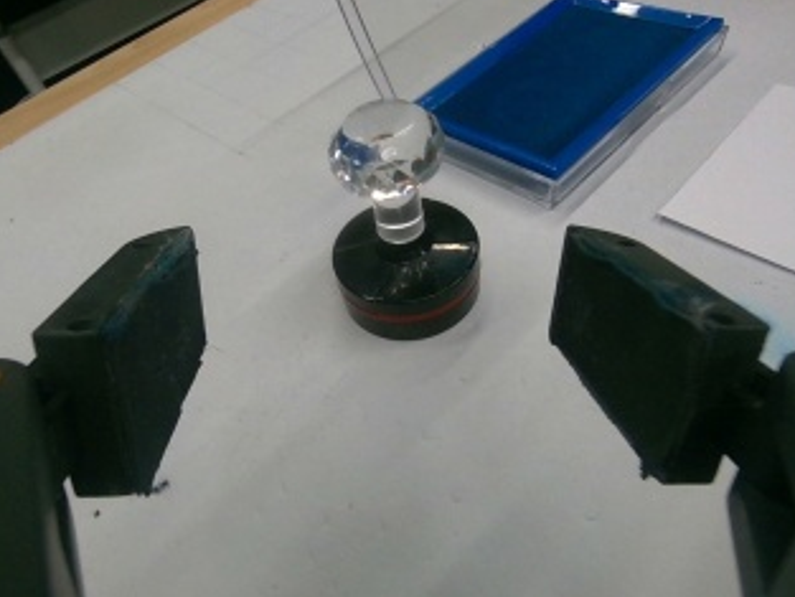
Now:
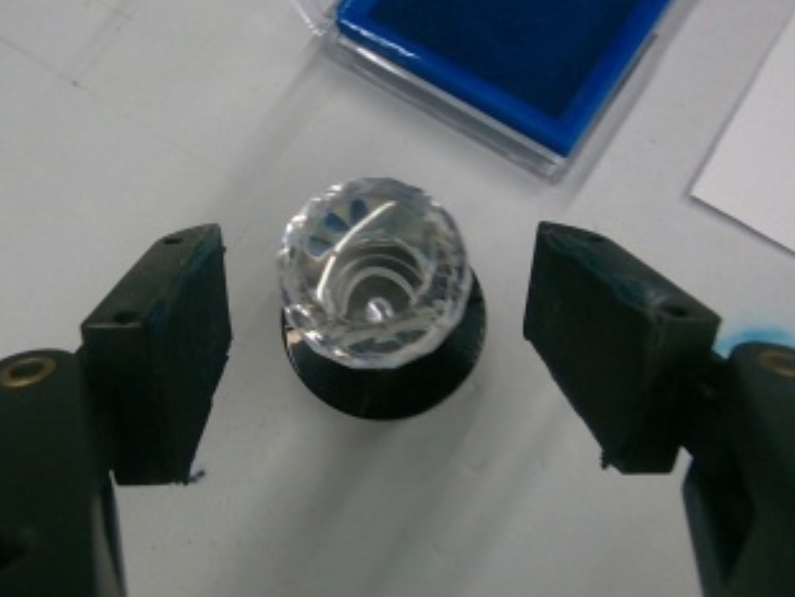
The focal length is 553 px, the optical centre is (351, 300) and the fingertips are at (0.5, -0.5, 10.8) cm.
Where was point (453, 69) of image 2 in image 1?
[483, 135]
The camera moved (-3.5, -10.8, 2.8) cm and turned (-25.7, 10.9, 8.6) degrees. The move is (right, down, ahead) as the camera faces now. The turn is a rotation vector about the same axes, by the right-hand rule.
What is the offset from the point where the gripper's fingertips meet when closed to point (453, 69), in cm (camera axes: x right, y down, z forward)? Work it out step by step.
Match in image 1: (483, 135)
Lens distortion: small
Without the rotation = (483, 135) rotated by (25.7, -10.9, -8.6) degrees = (341, -210)
Parallax in y = -210 - 69 = -279 px
Pixels from centre = -210 - 300 = -510 px
Depth = (focal length * move down - pixels from centre * move ahead) / parallax = (553 * (-10.8) - (-510) * 2.8) / (-279) = (-5972.4 - (-1428)) / (-279) = -4544.4 / (-279) = 16.3 cm
Right of the camera = (x - centre x) * depth / focal length = (453 - 351) * 16.3 / 553 = 3.0 cm
Down from the camera = (y - centre y) * depth / focal length = (69 - 300) * 16.3 / 553 = -6.8 cm
Offset = (right, down, depth) - fingertips = (3.0, -6.8, 16.3) - (0.5, -0.5, 10.8) = (2.5, -6.3, 5.5) cm
Between the fingers? no
